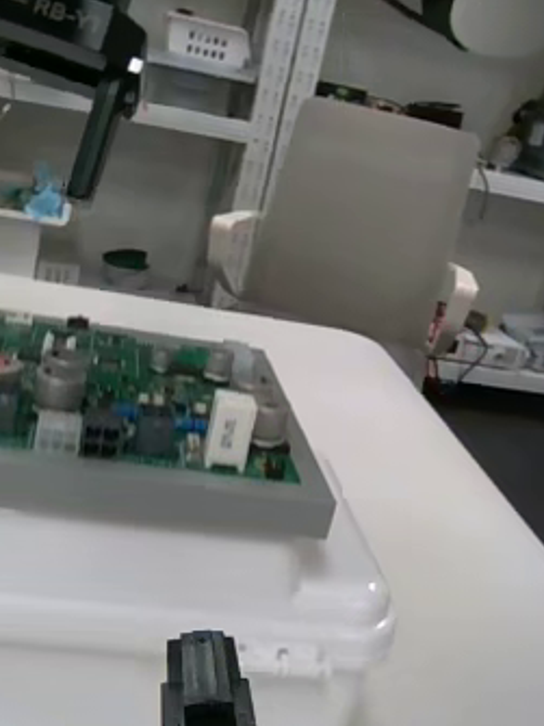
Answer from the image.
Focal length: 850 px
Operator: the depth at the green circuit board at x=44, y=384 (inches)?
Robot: The camera is separated from the green circuit board at x=44, y=384 by 11.8 in.
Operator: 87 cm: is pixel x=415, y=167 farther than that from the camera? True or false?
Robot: true
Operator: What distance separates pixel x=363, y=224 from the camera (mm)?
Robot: Seen from the camera, pixel x=363, y=224 lies at a depth of 2025 mm.
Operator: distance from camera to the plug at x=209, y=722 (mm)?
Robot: The camera sees the plug at x=209, y=722 at a depth of 115 mm.
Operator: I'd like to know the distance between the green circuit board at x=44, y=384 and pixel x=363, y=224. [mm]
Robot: The distance separating the green circuit board at x=44, y=384 and pixel x=363, y=224 is roughly 1781 mm.
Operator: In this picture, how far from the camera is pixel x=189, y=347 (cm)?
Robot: Relative to the camera, pixel x=189, y=347 sits at a depth of 41.3 cm.
